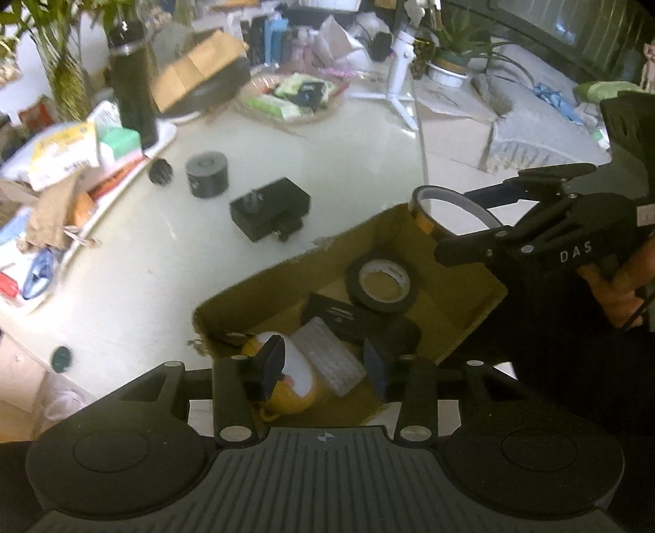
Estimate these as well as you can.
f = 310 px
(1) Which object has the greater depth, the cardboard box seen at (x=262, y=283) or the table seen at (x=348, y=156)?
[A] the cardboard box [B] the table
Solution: B
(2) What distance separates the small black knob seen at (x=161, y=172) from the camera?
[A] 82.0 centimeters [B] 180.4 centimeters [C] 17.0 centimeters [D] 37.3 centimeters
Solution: D
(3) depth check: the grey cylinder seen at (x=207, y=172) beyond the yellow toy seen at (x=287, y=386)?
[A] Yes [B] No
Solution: A
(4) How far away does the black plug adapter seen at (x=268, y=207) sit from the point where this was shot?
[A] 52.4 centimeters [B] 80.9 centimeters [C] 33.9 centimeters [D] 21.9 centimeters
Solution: C
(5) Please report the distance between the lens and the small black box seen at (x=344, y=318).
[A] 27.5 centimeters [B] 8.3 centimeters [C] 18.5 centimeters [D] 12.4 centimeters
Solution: A
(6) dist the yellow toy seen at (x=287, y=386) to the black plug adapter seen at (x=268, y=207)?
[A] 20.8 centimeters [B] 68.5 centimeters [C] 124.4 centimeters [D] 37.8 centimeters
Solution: A
